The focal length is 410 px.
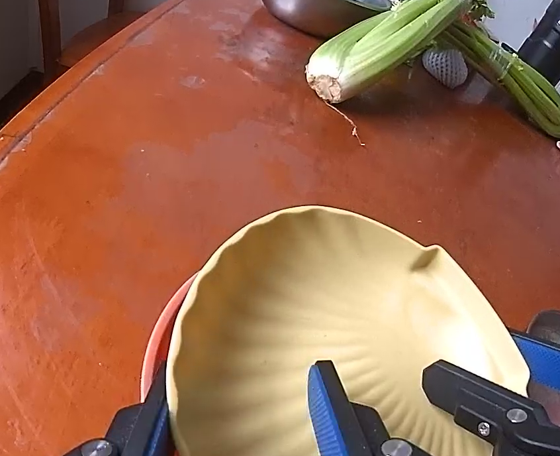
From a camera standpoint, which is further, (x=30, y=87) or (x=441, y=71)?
(x=30, y=87)

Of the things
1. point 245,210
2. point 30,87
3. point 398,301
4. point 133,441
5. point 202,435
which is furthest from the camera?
point 30,87

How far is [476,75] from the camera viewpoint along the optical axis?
2.037ft

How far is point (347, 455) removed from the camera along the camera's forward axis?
75 millimetres

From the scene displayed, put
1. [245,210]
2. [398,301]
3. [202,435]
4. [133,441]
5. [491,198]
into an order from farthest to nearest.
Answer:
[491,198] > [245,210] > [398,301] > [202,435] > [133,441]

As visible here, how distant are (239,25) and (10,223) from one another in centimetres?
31.3

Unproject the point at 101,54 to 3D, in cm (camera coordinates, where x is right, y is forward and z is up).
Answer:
(-13.3, 27.0, 13.6)

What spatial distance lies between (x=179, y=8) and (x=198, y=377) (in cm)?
38.3

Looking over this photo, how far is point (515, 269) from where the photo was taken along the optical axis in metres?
0.28

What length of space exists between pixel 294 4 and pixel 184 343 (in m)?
0.39

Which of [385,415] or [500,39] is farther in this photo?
[500,39]

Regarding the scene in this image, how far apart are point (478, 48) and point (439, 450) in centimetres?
52.4

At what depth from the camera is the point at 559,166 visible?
1.716ft

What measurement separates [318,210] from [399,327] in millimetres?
58

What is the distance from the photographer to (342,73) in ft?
0.98

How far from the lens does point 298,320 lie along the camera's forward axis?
14.2 centimetres

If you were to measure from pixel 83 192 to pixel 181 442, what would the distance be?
139 millimetres

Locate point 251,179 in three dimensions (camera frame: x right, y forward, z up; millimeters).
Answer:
(-16, 231, 27)

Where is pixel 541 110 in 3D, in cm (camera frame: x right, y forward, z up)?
(43.1, 54.9, 20.2)

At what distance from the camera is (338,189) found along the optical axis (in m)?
0.26

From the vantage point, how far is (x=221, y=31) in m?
0.35

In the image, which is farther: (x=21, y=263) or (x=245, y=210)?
(x=245, y=210)

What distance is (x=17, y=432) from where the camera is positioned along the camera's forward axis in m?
0.11
